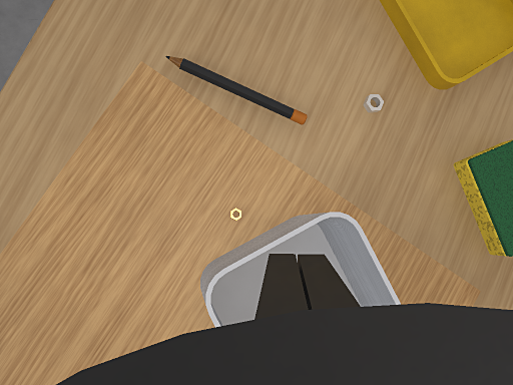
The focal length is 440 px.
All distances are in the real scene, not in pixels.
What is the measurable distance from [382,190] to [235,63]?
187 mm

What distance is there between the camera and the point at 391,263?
0.426 metres

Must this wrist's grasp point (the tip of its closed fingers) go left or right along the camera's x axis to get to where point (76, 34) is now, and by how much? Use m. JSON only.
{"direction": "left", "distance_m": 0.170}

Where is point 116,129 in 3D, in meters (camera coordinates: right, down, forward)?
(-0.125, -0.057, 0.392)

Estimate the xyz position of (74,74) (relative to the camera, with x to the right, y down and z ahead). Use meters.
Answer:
(-0.161, -0.104, 0.390)

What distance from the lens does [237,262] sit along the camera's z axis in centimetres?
31.2

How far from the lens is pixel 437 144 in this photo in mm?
445

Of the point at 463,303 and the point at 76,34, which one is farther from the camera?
the point at 463,303

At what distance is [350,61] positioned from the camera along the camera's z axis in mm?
436

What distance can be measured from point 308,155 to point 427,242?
0.147 meters

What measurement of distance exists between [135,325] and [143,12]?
28.2 centimetres

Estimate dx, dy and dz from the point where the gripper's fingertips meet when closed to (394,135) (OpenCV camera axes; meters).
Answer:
(0.128, -0.074, 0.337)

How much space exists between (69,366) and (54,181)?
6.20 inches

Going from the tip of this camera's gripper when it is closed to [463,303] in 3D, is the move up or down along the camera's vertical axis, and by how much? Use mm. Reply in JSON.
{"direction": "down", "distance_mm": 94}

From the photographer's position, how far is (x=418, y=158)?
0.440 m

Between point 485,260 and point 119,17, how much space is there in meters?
0.425

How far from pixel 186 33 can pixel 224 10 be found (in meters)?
0.044

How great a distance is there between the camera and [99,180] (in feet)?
1.267

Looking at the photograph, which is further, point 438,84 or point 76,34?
point 438,84

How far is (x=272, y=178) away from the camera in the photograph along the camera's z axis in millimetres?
413

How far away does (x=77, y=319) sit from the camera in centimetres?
37.4

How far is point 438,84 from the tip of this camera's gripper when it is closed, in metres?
0.401

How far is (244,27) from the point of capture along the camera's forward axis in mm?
420

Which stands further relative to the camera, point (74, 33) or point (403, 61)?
point (403, 61)

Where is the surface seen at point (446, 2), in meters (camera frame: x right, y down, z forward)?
(0.197, -0.197, 0.456)
